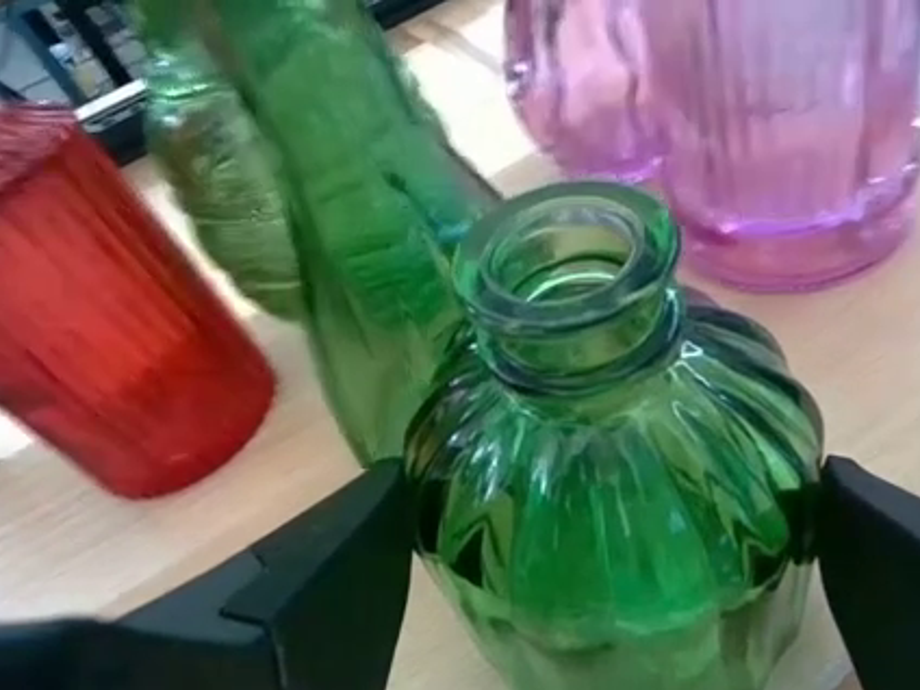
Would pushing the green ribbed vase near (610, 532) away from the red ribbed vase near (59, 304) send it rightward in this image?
yes
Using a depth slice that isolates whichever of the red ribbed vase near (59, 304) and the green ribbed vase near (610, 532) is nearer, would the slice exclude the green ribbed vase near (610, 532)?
no
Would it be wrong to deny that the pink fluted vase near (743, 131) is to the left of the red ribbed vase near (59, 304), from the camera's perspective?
no
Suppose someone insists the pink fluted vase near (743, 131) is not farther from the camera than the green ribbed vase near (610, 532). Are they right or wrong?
wrong
